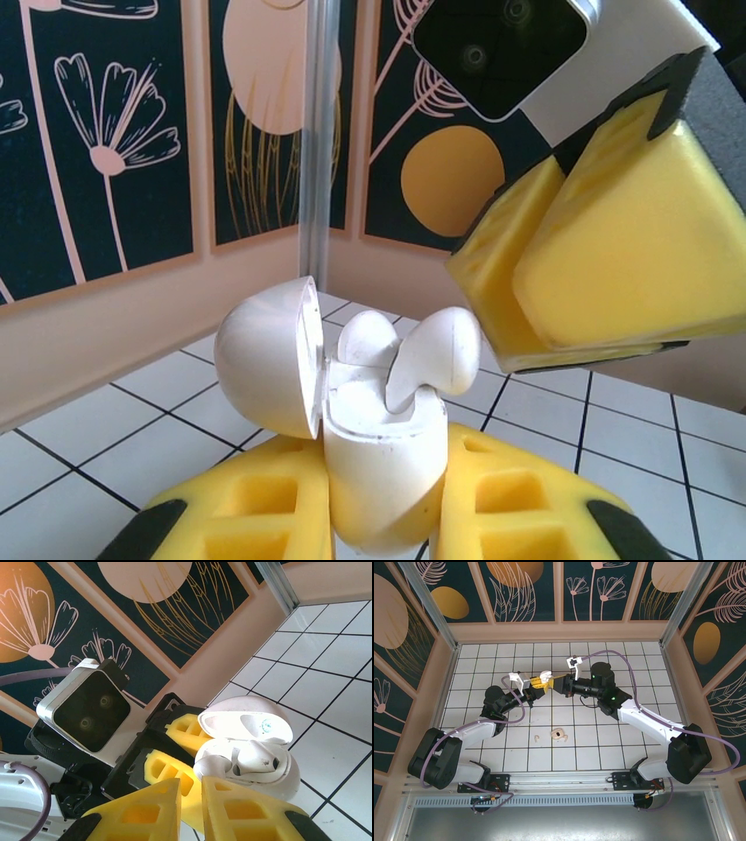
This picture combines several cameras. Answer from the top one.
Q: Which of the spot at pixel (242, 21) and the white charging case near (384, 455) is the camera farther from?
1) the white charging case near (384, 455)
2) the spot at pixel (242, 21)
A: 2
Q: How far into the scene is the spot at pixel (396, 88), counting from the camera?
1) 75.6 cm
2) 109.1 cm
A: 1
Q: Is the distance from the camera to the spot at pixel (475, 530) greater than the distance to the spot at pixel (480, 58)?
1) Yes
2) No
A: 2
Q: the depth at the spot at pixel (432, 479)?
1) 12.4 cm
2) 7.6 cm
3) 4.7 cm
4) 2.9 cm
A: 2
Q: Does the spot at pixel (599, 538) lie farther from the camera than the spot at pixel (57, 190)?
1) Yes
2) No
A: 2
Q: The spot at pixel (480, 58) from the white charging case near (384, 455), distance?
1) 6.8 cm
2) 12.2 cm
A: 2
